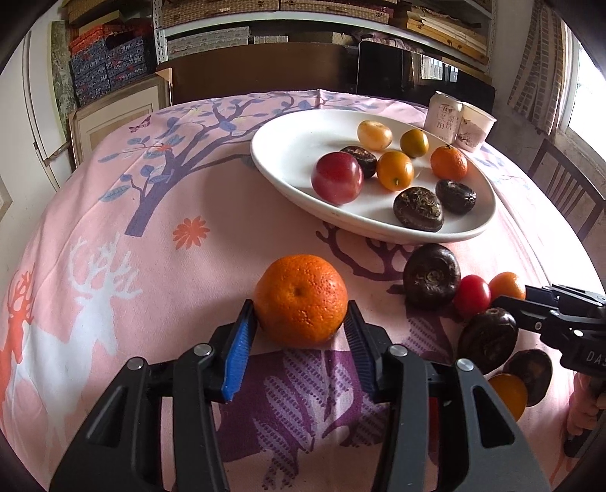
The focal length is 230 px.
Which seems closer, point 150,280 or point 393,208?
point 150,280

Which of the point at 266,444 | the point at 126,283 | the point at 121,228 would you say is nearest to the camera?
the point at 266,444

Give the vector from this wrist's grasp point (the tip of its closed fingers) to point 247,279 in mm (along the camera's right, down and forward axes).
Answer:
(-33, -16, 15)

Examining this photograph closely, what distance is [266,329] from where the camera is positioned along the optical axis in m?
0.106

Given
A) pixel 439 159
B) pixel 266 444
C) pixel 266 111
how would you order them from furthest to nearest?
pixel 266 111
pixel 439 159
pixel 266 444

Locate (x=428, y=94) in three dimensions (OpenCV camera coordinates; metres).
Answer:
(1.264, -1.527, 1.659)

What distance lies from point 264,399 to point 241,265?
87 millimetres

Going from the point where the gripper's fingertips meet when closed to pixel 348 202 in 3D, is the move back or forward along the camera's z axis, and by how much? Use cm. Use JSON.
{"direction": "forward", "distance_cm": 4.4}

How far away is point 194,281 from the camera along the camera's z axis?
142mm

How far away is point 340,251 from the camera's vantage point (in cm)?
16.3

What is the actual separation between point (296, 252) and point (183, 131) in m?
0.306

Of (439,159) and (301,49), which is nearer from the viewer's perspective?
(439,159)

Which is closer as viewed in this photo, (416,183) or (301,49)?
(416,183)

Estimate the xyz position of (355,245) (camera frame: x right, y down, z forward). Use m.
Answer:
(0.041, -0.003, 0.167)

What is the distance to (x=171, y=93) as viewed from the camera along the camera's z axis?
2.495ft

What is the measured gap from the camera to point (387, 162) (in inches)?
7.21

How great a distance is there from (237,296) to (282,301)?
1.98 inches

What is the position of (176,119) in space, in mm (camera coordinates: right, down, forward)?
(-235, -247, 348)

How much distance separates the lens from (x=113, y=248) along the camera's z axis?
15.5cm

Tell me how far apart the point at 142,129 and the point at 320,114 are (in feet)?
1.166

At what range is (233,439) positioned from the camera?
0.275 ft

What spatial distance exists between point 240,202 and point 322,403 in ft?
0.537

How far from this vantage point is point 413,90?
1908 millimetres

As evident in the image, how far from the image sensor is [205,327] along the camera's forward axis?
124 millimetres

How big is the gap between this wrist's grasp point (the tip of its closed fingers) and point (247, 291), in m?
0.035

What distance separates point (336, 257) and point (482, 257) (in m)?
0.141

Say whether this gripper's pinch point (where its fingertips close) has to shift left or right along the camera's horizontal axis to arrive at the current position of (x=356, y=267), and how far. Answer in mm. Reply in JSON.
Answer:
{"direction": "right", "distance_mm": 39}
